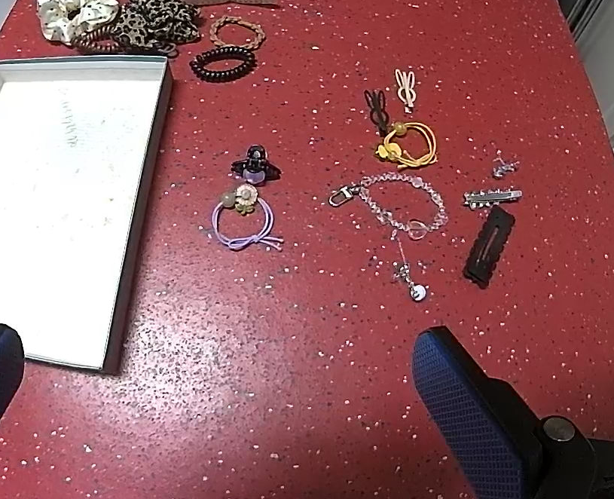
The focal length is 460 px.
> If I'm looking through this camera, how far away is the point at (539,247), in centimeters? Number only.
41.6
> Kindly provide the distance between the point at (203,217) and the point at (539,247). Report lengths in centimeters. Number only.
32.0
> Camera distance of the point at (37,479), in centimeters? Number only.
29.8
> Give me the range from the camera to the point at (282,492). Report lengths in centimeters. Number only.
32.5
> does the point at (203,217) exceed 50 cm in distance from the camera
No.
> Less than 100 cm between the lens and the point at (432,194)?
Yes.
